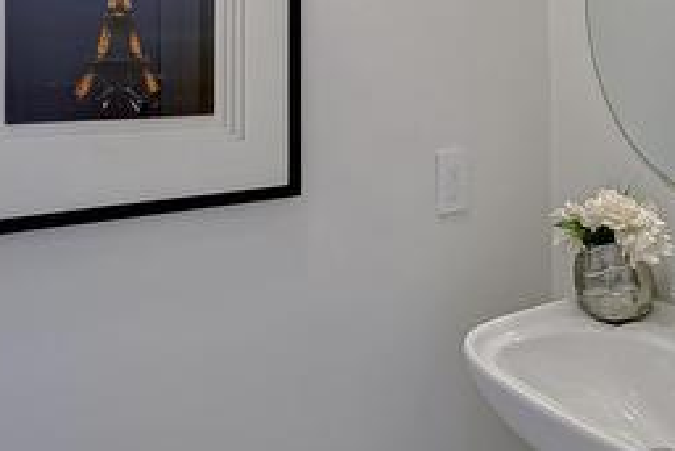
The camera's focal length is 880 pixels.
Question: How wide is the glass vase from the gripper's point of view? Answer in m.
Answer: 0.114

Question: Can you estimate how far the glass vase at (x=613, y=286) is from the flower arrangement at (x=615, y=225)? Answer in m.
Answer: 0.086

